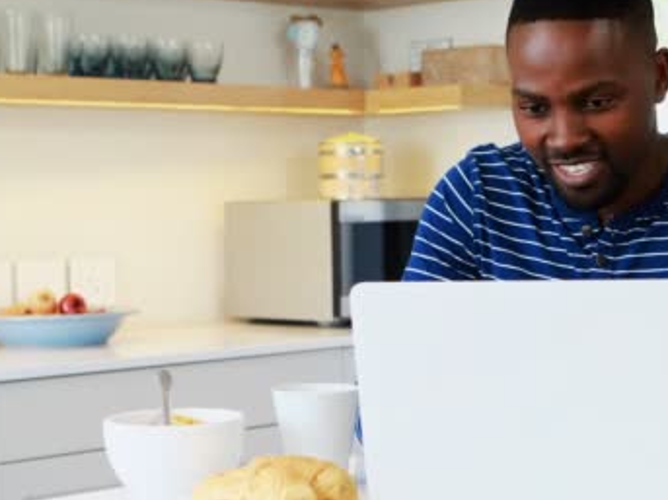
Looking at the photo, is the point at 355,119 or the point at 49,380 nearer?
the point at 49,380

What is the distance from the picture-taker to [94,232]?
4.14m

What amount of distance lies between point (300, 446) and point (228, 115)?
270cm

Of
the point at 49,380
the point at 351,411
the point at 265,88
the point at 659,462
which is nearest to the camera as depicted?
the point at 659,462

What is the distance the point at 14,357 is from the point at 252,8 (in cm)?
131

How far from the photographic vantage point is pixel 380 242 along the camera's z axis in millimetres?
4081

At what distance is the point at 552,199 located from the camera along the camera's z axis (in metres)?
2.01

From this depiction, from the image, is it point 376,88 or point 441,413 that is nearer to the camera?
point 441,413

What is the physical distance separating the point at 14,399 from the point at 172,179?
1.14 m

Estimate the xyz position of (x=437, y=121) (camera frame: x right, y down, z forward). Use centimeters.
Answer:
(26, -33, 452)

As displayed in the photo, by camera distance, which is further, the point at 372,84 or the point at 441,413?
the point at 372,84

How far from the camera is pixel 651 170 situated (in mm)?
1936

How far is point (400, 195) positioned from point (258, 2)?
2.05ft

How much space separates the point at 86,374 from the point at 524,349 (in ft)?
6.57

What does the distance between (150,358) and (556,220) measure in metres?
1.64

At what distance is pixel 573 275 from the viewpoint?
77.8 inches

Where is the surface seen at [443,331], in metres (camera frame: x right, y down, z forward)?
(0.09, 0.07, 1.52)

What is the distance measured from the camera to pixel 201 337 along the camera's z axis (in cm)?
390

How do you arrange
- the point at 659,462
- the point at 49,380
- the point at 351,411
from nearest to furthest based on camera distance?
the point at 659,462 < the point at 351,411 < the point at 49,380

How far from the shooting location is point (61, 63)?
387 centimetres

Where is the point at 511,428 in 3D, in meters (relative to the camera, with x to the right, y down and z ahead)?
(0.15, 0.15, 1.51)

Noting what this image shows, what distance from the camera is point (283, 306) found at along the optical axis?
4.16 metres

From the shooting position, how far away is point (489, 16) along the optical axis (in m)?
4.37
